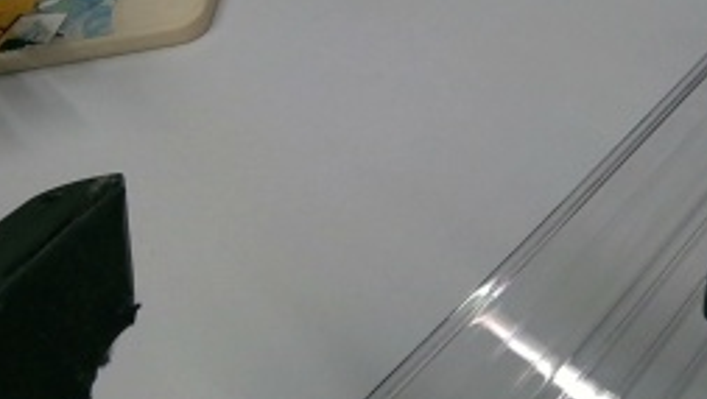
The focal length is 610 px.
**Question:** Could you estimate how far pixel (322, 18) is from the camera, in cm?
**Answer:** 31.4 cm.

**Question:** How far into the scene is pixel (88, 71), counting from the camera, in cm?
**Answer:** 33.3 cm.

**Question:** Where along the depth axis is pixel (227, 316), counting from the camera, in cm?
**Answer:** 21.5 cm.

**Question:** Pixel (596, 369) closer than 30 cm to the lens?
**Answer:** Yes.

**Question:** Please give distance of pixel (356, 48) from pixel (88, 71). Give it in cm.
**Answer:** 15.5 cm.

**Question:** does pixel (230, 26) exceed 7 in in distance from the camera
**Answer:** Yes.

